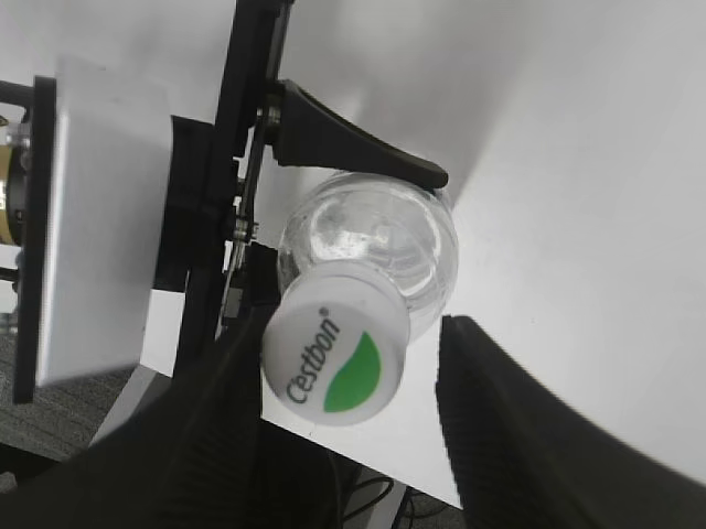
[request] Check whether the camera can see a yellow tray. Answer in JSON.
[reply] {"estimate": false}
